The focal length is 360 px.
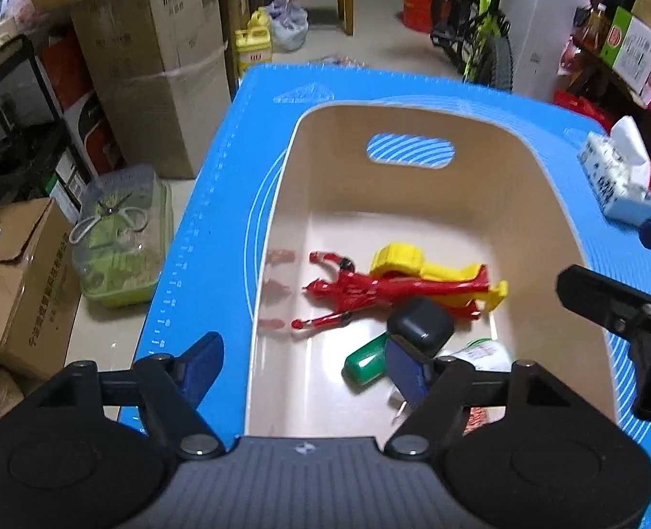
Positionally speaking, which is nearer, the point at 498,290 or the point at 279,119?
the point at 498,290

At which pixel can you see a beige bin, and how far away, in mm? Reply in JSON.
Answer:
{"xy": [541, 209], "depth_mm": 246}

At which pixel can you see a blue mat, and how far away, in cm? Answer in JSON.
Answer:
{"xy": [209, 209], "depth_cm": 35.8}

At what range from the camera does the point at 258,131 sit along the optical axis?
1.421ft

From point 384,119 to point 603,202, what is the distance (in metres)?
0.356

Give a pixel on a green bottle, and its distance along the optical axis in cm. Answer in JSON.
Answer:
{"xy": [365, 364], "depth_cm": 25.0}

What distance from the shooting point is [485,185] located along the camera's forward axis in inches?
12.29

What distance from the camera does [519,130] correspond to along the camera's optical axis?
0.473 metres

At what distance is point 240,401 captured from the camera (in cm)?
25.5

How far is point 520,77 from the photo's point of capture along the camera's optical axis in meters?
1.248

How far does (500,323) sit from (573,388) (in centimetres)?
11.2

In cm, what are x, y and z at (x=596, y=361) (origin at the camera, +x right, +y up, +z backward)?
(16.7, -6.0, -16.7)

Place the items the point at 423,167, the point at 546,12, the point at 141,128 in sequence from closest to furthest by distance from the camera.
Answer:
the point at 423,167, the point at 141,128, the point at 546,12

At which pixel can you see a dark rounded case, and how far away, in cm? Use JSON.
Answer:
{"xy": [421, 325], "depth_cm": 24.4}

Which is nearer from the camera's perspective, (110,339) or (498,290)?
(498,290)

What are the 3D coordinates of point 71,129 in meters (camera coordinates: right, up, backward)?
(-0.682, 0.365, -0.740)

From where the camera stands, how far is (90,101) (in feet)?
2.501

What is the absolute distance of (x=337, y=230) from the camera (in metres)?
0.344

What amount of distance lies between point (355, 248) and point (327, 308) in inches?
2.72

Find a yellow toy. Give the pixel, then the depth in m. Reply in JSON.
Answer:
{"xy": [421, 268], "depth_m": 0.278}

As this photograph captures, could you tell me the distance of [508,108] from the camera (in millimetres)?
508

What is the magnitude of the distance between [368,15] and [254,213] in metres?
2.231
